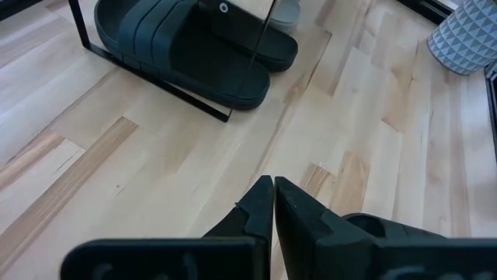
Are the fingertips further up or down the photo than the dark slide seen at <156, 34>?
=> Down.
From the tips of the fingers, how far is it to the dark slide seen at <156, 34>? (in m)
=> 0.246 metres.
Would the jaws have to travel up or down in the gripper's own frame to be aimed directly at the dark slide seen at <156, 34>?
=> Up.
